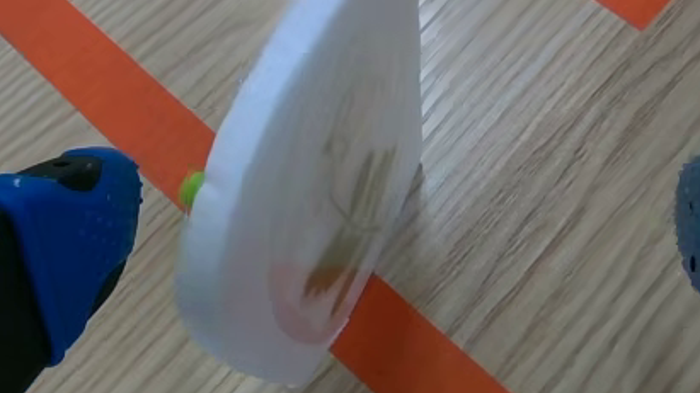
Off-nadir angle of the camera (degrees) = 19
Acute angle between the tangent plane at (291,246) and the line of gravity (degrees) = 5
